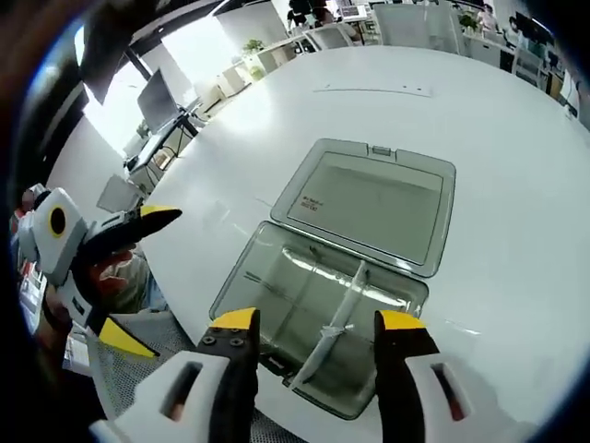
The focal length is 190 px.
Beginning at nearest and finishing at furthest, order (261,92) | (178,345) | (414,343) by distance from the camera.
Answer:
(414,343) < (178,345) < (261,92)

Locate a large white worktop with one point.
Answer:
[516, 185]

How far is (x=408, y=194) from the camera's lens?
0.541 ft

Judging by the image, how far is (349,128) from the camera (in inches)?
11.48

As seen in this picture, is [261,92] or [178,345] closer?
[178,345]

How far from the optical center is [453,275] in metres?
0.143

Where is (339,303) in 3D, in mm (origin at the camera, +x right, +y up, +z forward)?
(28, -74, 171)

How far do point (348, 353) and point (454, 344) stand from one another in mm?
101

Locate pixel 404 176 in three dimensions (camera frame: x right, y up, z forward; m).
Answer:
(0.094, 0.048, 0.174)

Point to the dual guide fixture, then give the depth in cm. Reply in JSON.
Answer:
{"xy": [318, 309], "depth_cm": 17.5}

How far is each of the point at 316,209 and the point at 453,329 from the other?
0.179m

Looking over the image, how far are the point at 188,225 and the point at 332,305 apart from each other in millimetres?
302

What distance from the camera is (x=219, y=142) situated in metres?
0.454

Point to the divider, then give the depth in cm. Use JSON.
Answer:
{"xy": [339, 317], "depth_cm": 13.0}

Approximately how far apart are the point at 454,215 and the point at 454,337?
0.126 metres

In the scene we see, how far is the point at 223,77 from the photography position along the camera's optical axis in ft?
9.623

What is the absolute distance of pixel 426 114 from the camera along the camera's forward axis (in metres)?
0.255

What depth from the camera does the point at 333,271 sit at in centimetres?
18.9

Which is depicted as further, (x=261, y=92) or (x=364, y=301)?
(x=261, y=92)

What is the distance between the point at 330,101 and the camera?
36.6 cm
